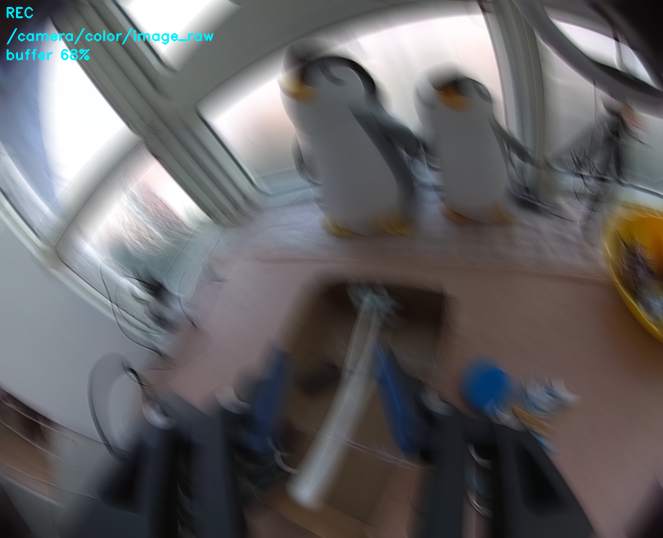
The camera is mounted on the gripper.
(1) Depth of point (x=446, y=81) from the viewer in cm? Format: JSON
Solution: {"result_cm": 20.3}
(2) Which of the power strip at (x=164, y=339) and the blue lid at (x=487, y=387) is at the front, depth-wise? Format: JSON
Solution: {"result": "blue lid"}
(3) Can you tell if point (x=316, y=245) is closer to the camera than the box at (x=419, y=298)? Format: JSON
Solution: {"result": false}
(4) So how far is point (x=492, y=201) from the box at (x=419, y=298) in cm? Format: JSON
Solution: {"result_cm": 19.3}
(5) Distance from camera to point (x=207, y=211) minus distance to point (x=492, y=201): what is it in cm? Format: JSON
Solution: {"result_cm": 35.0}
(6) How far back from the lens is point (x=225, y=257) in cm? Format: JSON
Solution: {"result_cm": 58.5}
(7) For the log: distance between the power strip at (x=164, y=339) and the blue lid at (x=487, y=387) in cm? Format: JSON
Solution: {"result_cm": 59.2}
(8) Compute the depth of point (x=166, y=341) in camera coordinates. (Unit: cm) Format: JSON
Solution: {"result_cm": 47.8}
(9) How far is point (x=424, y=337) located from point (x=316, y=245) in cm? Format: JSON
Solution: {"result_cm": 26.2}
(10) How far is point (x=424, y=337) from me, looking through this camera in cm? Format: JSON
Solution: {"result_cm": 27.0}
